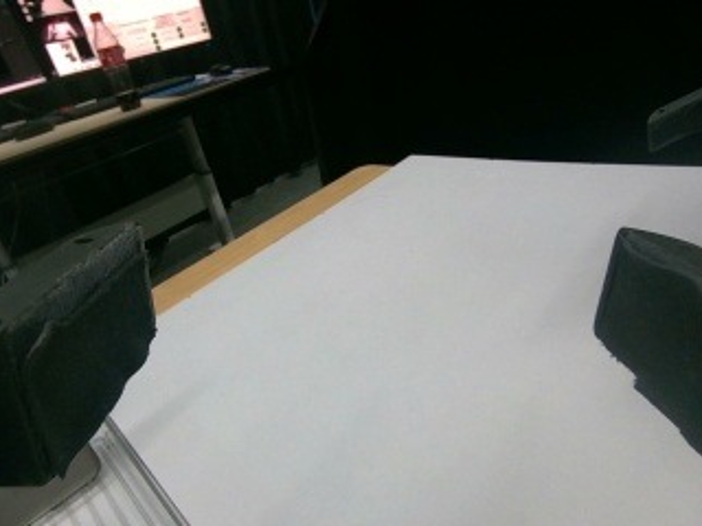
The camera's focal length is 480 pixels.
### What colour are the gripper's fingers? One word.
Black

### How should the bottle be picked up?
Grip it gently around the middle and keep it upright.

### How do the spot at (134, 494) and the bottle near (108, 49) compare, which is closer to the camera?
Pretty sure it's the spot at (134, 494).

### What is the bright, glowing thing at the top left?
It is a display screen that is switched on.

